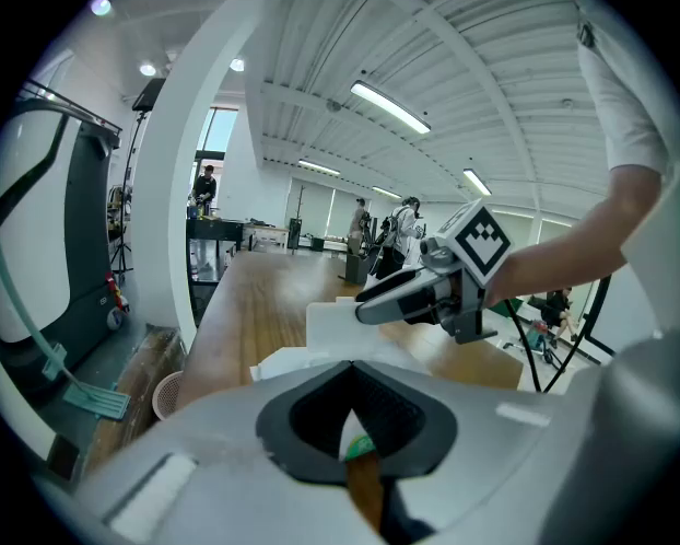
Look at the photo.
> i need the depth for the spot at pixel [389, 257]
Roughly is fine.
198cm
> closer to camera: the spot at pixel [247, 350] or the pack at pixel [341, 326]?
the pack at pixel [341, 326]
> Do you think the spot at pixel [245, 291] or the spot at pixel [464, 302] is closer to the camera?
the spot at pixel [464, 302]
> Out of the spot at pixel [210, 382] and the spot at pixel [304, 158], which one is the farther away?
the spot at pixel [304, 158]
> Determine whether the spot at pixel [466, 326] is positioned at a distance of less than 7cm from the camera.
no
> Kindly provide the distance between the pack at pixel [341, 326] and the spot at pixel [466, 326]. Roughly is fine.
15cm
